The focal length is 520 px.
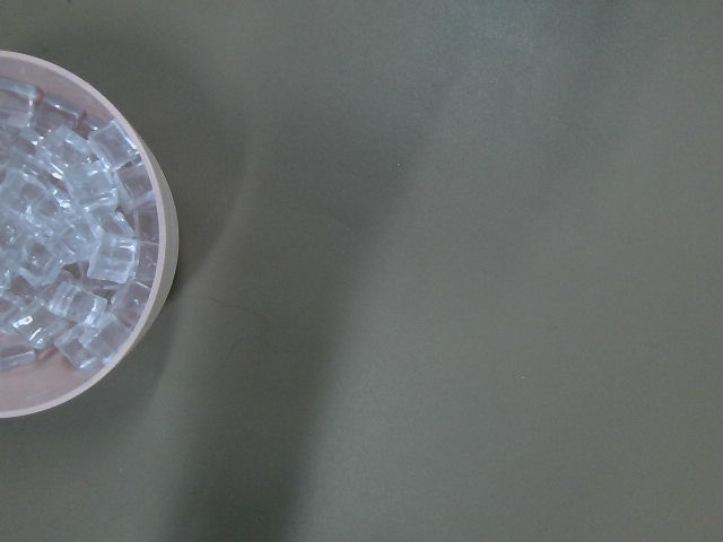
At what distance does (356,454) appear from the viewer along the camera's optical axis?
1.225 ft

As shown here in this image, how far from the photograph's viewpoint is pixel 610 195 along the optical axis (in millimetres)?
363

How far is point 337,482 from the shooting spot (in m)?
0.374

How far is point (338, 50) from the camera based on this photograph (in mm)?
367

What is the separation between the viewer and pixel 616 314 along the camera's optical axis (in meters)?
0.365

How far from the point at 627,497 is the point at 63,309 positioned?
0.398 m

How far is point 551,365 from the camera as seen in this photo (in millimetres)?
367

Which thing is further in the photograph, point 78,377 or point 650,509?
point 650,509

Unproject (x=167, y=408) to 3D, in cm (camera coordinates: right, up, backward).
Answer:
(-14.1, -10.0, -37.7)

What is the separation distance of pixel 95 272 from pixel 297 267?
12.8 centimetres

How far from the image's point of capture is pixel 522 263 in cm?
36.6

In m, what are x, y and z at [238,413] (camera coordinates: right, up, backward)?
(-0.089, -0.104, -0.376)

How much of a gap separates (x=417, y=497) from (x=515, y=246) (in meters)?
0.191

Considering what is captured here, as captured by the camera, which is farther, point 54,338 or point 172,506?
point 172,506

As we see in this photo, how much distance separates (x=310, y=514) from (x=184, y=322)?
0.541 ft

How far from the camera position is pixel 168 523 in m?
0.379

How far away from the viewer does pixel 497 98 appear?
0.364 meters

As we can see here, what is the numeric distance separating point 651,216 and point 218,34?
12.94 inches

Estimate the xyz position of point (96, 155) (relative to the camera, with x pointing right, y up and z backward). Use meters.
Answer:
(-0.160, 0.069, -0.314)

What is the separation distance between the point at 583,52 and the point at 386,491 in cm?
33.8

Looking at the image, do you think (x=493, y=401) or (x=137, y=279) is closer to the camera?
(x=137, y=279)
